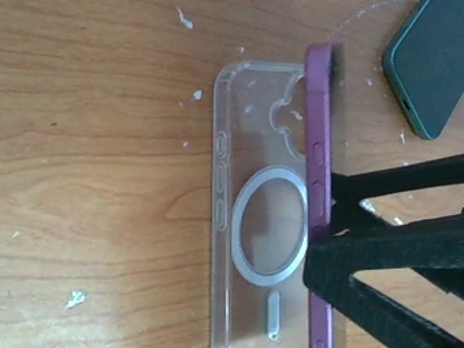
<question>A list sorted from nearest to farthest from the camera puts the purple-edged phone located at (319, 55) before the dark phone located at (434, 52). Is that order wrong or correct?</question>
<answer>correct</answer>
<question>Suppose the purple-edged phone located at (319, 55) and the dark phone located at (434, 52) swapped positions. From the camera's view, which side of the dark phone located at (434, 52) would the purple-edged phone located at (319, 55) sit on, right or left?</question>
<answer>right</answer>
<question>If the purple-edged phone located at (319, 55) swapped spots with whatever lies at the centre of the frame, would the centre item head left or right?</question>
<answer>right</answer>
